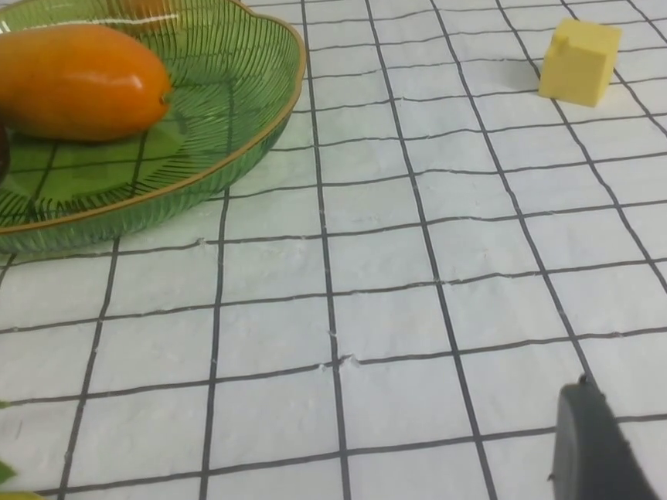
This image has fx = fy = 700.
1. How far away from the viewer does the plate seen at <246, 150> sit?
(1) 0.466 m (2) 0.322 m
(2) 0.322 m
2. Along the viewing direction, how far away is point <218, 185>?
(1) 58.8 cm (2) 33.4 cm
(2) 33.4 cm
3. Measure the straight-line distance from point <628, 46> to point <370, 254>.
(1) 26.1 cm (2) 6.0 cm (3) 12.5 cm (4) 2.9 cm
(1) 26.1 cm
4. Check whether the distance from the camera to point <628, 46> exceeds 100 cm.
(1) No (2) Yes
(1) No
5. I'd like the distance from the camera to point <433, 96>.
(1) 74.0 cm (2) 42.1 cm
(2) 42.1 cm
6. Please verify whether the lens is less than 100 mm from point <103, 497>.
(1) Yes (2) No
(2) No
